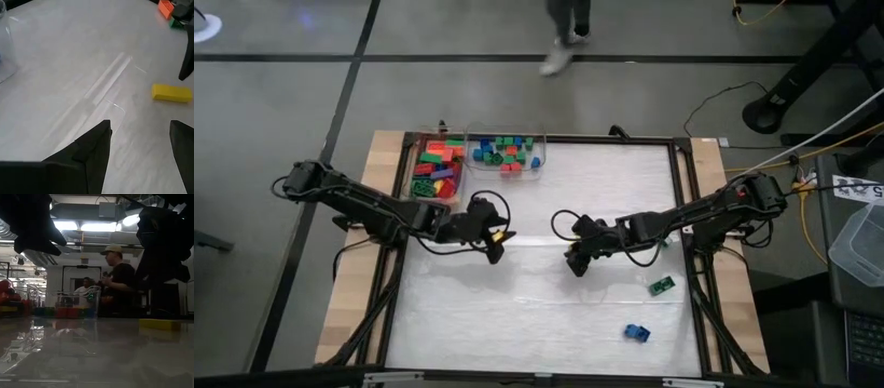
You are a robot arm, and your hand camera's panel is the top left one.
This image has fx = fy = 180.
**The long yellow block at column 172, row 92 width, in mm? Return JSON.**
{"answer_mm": 30}

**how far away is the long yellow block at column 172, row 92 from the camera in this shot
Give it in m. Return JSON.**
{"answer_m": 0.324}

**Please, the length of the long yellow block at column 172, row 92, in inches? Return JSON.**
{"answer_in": 3.1}

